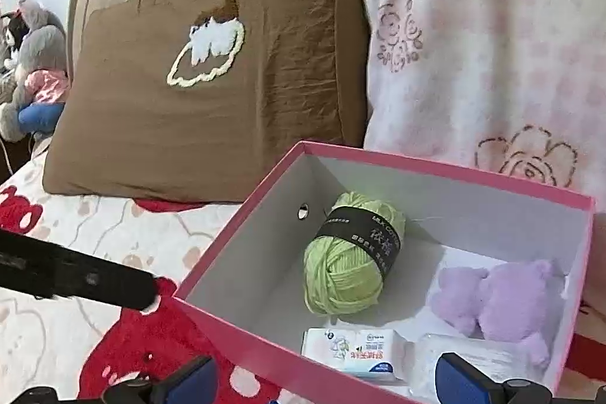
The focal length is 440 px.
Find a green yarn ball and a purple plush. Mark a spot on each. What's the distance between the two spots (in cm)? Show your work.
Green yarn ball: pixel (343, 276), depth ≈ 36.6 cm
Purple plush: pixel (457, 303), depth ≈ 35.8 cm
Difference in the image plane ≈ 9.9 cm
Depth difference = 36.6 − 35.8 = 0.8 cm
Total distance = √(difference in the image plane² + depth difference²) = √(9.9² + 0.8²) = 9.9 cm
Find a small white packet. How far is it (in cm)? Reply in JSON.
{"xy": [365, 353], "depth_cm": 35.6}
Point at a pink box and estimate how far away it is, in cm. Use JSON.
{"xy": [241, 292], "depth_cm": 40.4}
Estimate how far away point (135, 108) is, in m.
0.566
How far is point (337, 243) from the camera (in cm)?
37.6
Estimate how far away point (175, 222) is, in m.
0.552
